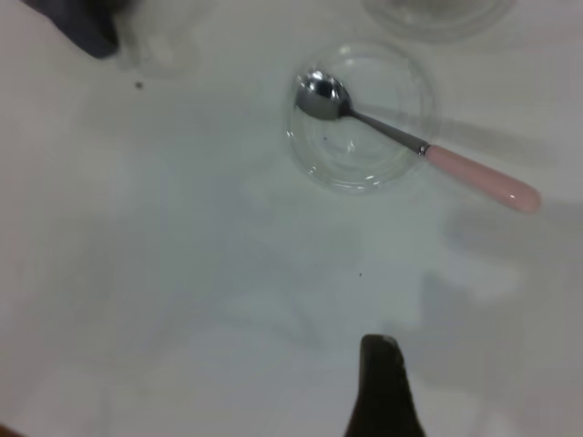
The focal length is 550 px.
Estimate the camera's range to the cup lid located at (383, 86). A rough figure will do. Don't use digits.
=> thirteen inches
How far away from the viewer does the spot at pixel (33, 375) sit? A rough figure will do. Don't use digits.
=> fifteen inches
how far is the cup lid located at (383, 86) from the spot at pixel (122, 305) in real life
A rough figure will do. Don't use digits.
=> eight inches
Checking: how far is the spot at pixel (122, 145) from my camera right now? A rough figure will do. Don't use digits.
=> fifteen inches
